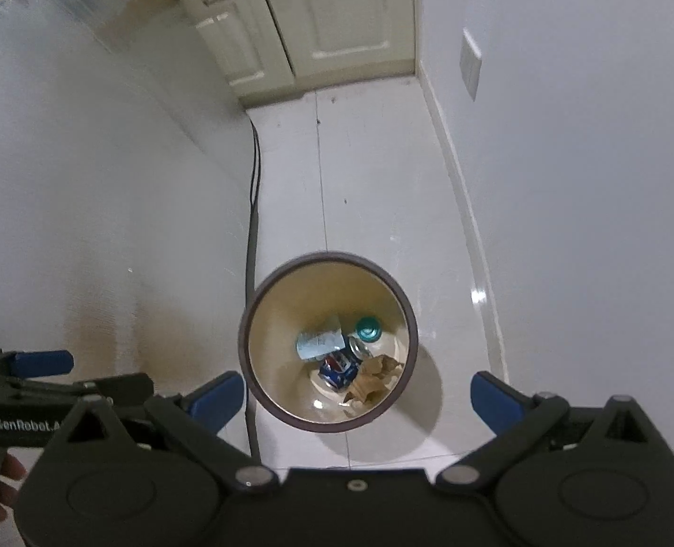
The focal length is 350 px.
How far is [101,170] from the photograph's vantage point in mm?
380

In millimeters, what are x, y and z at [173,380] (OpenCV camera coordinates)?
(-251, 160, 477)

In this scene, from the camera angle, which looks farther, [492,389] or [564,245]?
[564,245]

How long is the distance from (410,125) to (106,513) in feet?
3.124

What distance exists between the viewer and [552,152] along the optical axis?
0.310 m

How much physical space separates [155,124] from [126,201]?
164 millimetres

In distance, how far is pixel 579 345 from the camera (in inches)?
12.18

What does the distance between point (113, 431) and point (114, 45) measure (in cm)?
58.6

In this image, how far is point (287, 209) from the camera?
0.838 metres

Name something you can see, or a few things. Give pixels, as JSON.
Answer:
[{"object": "dark cable", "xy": [254, 206]}]

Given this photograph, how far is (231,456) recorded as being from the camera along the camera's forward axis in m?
0.060

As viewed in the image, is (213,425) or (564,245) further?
(564,245)

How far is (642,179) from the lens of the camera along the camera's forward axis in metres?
0.175

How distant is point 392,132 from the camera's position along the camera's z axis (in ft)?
2.813

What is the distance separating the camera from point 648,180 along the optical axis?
168mm

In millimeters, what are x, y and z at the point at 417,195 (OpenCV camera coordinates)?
(184, -182, 786)

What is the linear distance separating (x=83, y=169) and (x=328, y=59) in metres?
0.739

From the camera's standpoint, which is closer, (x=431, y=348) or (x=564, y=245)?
(x=564, y=245)
